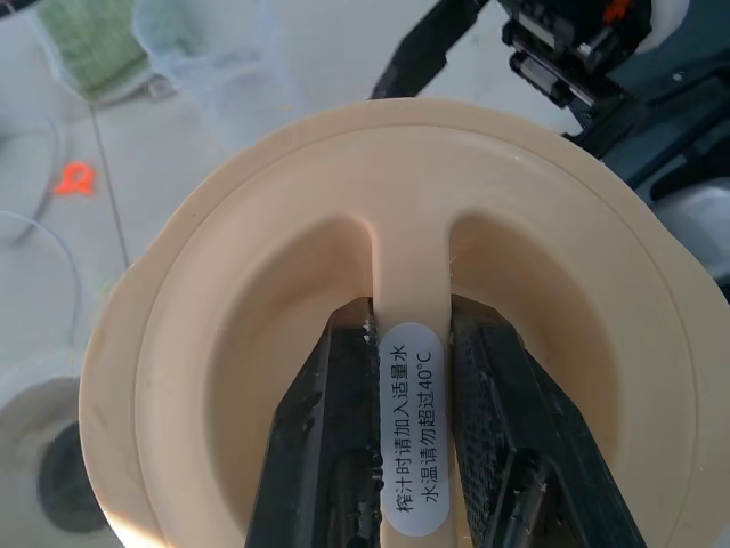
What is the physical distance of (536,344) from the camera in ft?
0.35

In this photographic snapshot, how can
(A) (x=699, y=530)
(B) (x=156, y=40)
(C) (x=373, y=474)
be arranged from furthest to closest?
(B) (x=156, y=40), (A) (x=699, y=530), (C) (x=373, y=474)

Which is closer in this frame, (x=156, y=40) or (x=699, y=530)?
(x=699, y=530)

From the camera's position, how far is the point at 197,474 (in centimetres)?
8.7

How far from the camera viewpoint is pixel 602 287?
3.77 inches

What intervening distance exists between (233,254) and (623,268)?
0.09m

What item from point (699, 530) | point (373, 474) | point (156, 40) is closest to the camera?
point (373, 474)

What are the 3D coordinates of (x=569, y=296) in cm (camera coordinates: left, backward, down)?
(-4.5, -9.8, 0.4)

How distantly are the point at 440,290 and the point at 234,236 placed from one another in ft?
0.15

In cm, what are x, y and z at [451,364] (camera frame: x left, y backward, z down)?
(-1.7, -8.5, 1.7)

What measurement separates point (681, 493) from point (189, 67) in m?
0.47

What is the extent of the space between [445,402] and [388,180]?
0.05 m

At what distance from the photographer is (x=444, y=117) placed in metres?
0.11

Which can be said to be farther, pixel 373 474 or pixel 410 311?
pixel 410 311

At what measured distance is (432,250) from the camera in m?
0.09

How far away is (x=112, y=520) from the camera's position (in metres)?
0.09

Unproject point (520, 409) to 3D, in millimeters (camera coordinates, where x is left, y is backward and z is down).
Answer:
(-22, -63, 19)

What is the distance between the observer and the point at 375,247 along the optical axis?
9.4 cm

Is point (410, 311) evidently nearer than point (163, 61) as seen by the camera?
Yes

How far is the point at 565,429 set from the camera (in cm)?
6.1

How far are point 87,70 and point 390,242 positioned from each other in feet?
1.60

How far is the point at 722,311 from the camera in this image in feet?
0.30

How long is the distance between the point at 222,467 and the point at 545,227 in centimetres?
8.5
